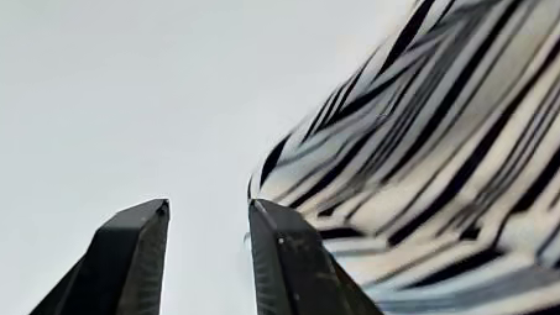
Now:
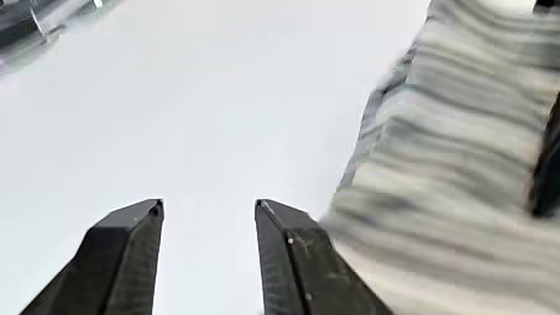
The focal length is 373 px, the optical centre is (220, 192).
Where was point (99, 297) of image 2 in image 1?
on the gripper
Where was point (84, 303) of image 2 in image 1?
on the gripper
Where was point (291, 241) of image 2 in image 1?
on the gripper
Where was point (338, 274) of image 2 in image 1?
on the gripper
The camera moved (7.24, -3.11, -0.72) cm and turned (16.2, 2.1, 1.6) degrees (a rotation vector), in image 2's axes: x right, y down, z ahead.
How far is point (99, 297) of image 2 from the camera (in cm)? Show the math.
Match in image 1: it moves with the camera, so can't triangulate
Depth ≈ 6.2 cm
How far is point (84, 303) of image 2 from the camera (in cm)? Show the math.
Match in image 1: it moves with the camera, so can't triangulate
Depth ≈ 6.1 cm
